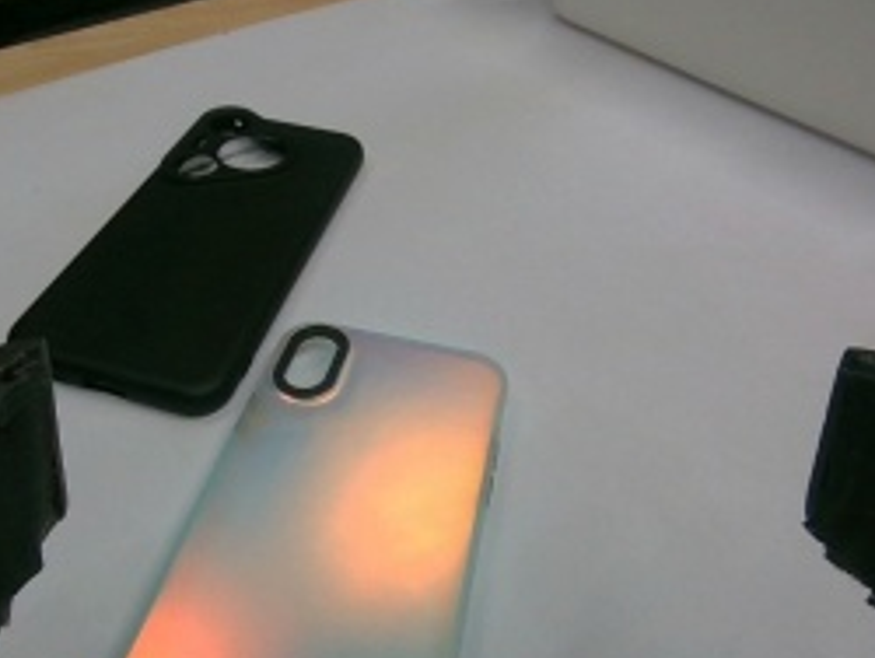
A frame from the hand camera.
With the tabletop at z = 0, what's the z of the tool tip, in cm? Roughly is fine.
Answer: 10
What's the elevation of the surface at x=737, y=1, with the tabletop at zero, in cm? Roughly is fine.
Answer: 5
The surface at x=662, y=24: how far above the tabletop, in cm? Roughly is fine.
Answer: 2
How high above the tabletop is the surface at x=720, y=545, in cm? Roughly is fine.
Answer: 0
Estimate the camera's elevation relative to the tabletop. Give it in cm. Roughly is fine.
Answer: 18
